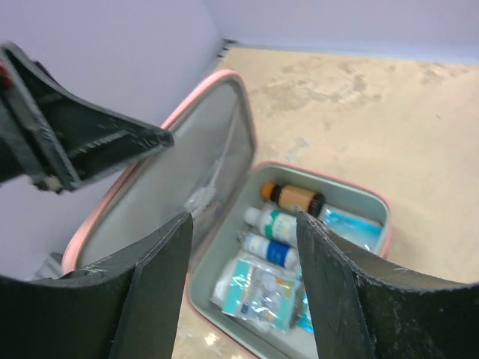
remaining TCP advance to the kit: 3.0in
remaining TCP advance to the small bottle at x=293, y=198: 7.8in
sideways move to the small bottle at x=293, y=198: right: 3.0in
